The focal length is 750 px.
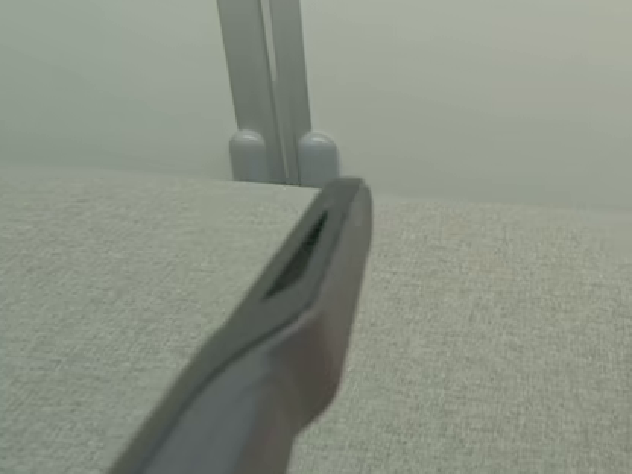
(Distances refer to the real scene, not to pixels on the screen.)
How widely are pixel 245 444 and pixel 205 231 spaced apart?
0.344 metres

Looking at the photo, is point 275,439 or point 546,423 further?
point 546,423

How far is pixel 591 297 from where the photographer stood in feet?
1.131

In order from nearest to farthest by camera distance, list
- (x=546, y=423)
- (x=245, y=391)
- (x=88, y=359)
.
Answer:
(x=245, y=391), (x=546, y=423), (x=88, y=359)

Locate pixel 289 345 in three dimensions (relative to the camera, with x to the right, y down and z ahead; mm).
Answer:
(-2, 12, 89)

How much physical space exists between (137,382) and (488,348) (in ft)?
0.460

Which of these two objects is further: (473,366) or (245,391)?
(473,366)

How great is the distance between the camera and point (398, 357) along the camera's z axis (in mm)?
321

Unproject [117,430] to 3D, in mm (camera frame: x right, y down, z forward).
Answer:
(-69, 69, 307)

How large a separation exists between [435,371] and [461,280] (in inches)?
2.55

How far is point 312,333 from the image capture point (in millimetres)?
91

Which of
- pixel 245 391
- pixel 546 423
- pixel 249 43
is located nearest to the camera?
pixel 245 391

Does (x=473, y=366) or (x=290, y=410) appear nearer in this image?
(x=290, y=410)

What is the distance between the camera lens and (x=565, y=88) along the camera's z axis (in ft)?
2.178

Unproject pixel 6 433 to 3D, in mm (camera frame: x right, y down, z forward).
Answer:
(-108, 70, 312)

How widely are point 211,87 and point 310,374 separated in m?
0.711

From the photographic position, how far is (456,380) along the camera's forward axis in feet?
1.008

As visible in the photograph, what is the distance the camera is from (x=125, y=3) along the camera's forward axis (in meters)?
0.749

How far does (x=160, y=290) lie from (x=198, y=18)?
0.431 meters

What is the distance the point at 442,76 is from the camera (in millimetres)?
694

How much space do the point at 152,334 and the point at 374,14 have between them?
42.9cm

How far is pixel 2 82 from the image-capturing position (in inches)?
33.26

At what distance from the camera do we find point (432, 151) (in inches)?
29.39
